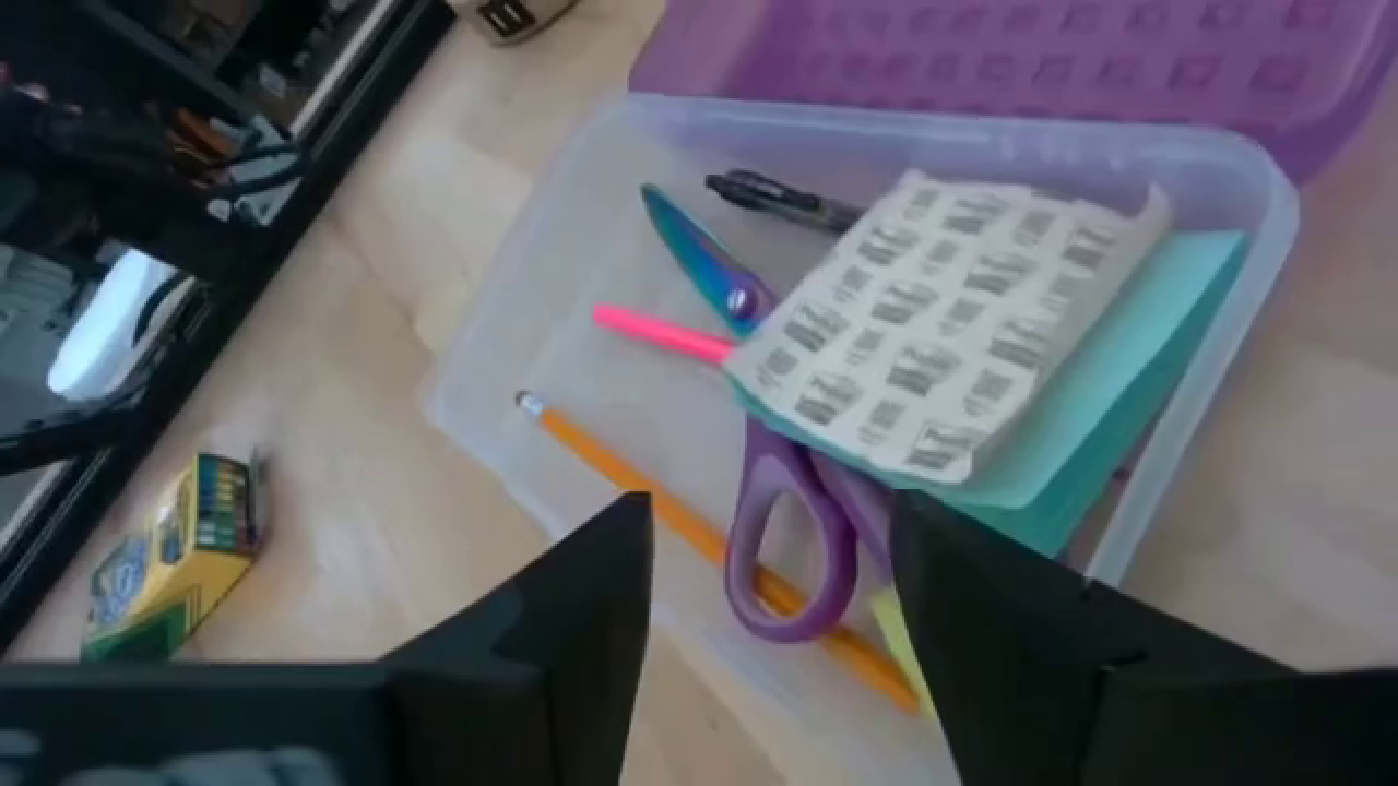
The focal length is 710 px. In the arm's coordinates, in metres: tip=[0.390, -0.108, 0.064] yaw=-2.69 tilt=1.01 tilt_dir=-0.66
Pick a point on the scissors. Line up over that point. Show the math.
Scissors: at (846, 501)
Where the gripper would land: (925, 599)
Offset right in the picture ≈ -0.008 m
Offset up in the picture ≈ 0.018 m
Picture right, in the arm's axes = (cos(yaw), sin(yaw)) = (cos(-2.69), sin(-2.69)) = (-0.900, -0.436)
Picture up, in the arm's axes = (-sin(yaw), cos(yaw)) = (0.436, -0.900)
Move = offset right * picture right + offset up * picture up = -0.008 * (-0.900, -0.436) + 0.018 * (0.436, -0.900) = (0.015, -0.013) m
New position = tip + move = (0.390, -0.108) + (0.015, -0.013) = (0.405, -0.121) m
Distance to move = sqrt(0.015^2 + (-0.013)^2) = 0.01985 m
Lined up before moving (within 0.02 m)? 0.01985 < 0.02, so yes
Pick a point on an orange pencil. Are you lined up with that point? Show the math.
Orange pencil: at (877, 669)
Where the gripper would land: (925, 599)
Offset right in the picture ≈ -0.011 m
Offset up in the picture ≈ -0.014 m
Picture right, in the arm's axes = (cos(yaw), sin(yaw)) = (cos(-2.69), sin(-2.69)) = (-0.900, -0.436)
Picture up, in the arm's axes = (-sin(yaw), cos(yaw)) = (0.436, -0.900)
Move = offset right * picture right + offset up * picture up = -0.011 * (-0.900, -0.436) + (-0.014) * (0.436, -0.900) = (0.004, 0.017) m
New position = tip + move = (0.390, -0.108) + (0.004, 0.017) = (0.394, -0.091) m
Distance to move = sqrt(0.004^2 + 0.017^2) = 0.017 m
Lined up (within 0.02 m)? 0.017 < 0.02, so yes
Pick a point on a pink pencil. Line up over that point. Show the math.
Pink pencil: at (638, 326)
Where the gripper would land: (925, 599)
Offset right in the picture ≈ -0.079 m
Offset up in the picture ≈ 0.097 m
Picture right, in the arm's axes = (cos(yaw), sin(yaw)) = (cos(-2.69), sin(-2.69)) = (-0.900, -0.436)
Picture up, in the arm's axes = (-sin(yaw), cos(yaw)) = (0.436, -0.900)
Move = offset right * picture right + offset up * picture up = -0.079 * (-0.900, -0.436) + 0.097 * (0.436, -0.900) = (0.113, -0.053) m
New position = tip + move = (0.390, -0.108) + (0.113, -0.053) = (0.503, -0.161) m
Distance to move = sqrt(0.113^2 + (-0.053)^2) = 0.125 m
Lined up before moving (within 0.02 m)? 0.125 >= 0.02, so no
